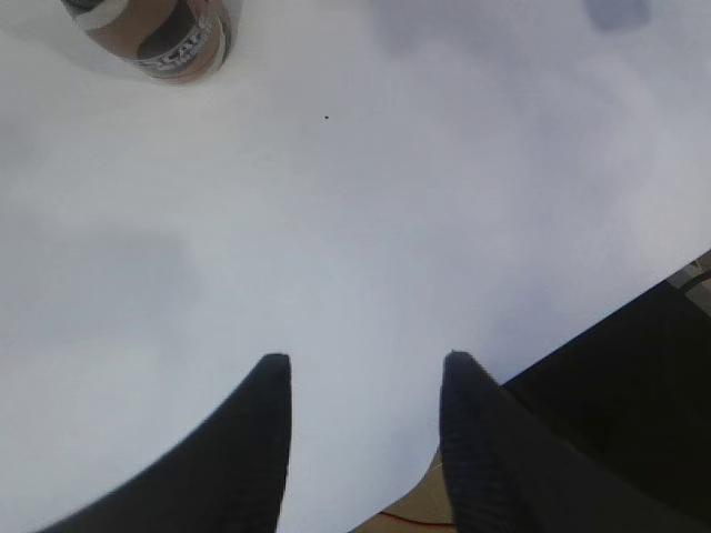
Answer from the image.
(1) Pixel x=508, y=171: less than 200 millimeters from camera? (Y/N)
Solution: N
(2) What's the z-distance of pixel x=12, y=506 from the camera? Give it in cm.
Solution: roughly 34.3 centimeters
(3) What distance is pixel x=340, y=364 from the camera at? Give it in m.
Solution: roughly 0.334 meters
